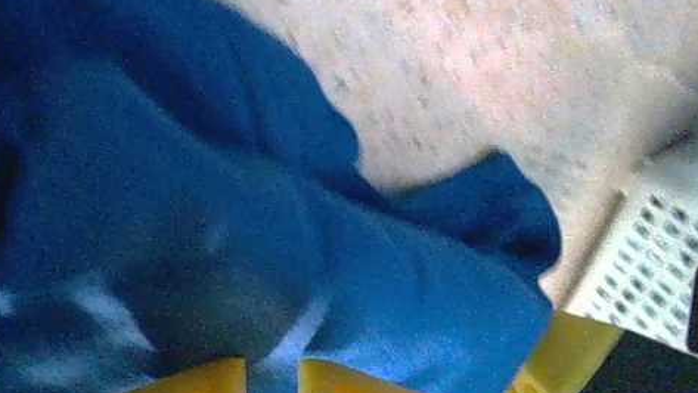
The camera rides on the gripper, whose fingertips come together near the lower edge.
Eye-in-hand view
Q1. Quick one: gripper-relative move to the blue cloth seen at 78,188, all three components? Give it in inches.
A1. Should be 1.1 inches to the left, 1.3 inches up and 0.2 inches forward.

Q2. i need the depth for the white lattice basket seen at 672,225
Give it in inches.
A2. 13.0 inches.

Q3. How far do I shift left or right to line up with the white lattice basket seen at 672,225? Give it in inches.
A3. Probably 9.1 inches to the right.

